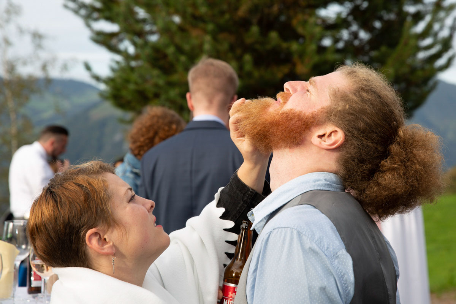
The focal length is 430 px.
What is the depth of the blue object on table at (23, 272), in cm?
278.3
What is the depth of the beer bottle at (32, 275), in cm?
237.5
